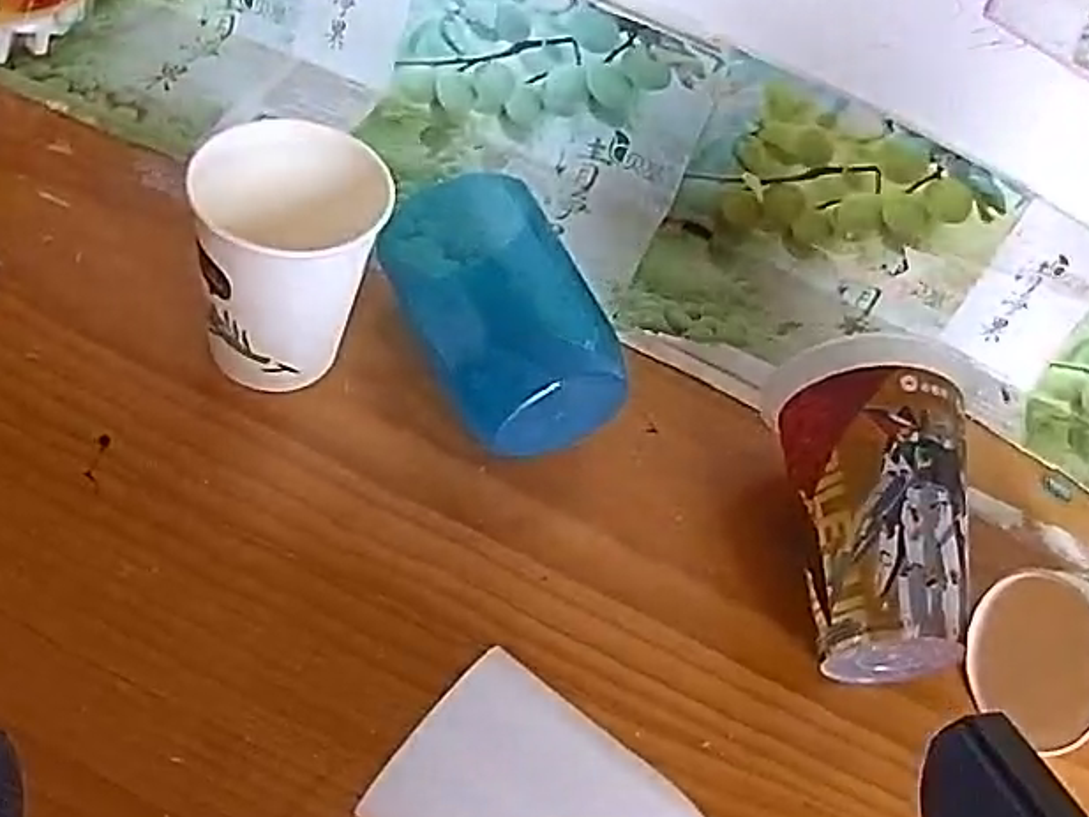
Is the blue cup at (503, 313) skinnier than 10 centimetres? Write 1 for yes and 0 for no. 1
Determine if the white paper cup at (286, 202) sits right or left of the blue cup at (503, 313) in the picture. left
